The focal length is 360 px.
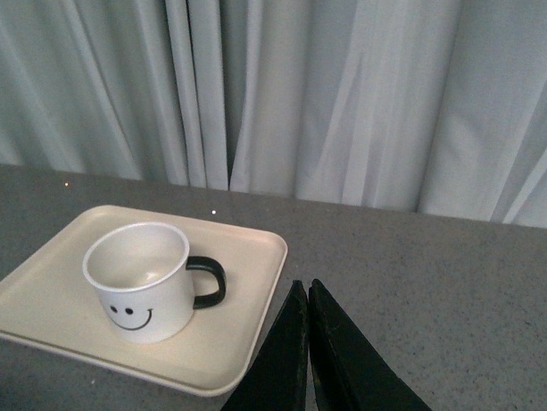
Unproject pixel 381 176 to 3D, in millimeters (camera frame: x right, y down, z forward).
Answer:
(156, -42, 510)

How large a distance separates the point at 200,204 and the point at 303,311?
49.6cm

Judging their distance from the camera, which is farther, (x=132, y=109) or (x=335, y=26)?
(x=132, y=109)

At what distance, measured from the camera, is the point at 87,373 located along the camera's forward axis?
0.322 meters

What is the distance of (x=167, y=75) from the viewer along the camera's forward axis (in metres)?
0.495

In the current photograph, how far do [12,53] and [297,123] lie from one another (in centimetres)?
43.1

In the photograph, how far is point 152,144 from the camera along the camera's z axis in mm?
593

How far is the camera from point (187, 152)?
0.567 meters

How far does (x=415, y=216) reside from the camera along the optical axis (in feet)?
1.720

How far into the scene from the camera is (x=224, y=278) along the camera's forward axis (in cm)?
34.8

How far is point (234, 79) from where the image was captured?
47.8 cm

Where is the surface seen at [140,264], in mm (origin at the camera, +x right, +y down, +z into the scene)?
(-140, 63, 374)

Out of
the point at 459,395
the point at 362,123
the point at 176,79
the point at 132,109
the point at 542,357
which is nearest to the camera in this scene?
the point at 459,395

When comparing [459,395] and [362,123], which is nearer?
[459,395]

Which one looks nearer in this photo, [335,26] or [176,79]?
[335,26]

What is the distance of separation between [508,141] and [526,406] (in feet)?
0.920

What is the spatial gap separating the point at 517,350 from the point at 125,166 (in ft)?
1.980

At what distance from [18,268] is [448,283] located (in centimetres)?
51.3

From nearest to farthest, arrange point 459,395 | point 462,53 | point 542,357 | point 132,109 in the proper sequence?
point 459,395
point 542,357
point 462,53
point 132,109

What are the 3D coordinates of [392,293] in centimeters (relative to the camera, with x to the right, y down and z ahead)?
(13.5, 10.0, 39.9)

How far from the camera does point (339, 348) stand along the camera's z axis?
0.232ft

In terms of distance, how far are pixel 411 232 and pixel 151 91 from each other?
0.422m

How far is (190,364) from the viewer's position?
32.7 cm
